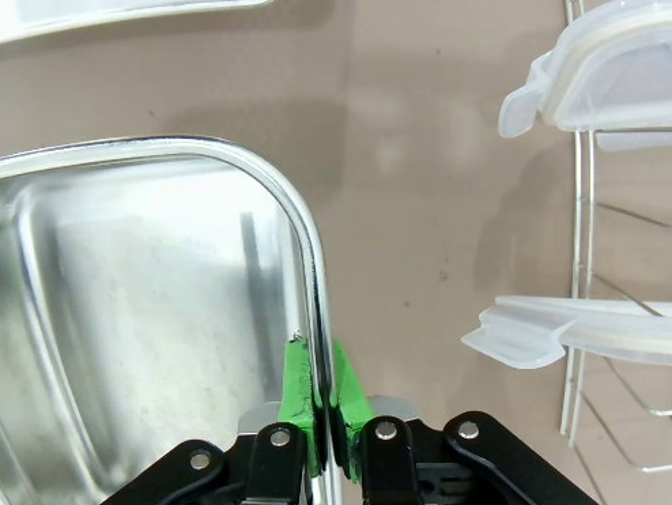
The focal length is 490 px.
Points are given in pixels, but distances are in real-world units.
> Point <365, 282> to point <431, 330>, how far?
Around 46 mm.
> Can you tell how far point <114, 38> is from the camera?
Around 283 mm.
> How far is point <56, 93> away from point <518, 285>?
Around 328 mm.
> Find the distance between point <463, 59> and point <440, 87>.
Around 20 mm.
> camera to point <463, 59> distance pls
Around 244 mm.
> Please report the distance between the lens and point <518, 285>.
Around 257 mm.
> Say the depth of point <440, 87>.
Around 249 mm.
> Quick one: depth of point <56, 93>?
Around 300 mm.
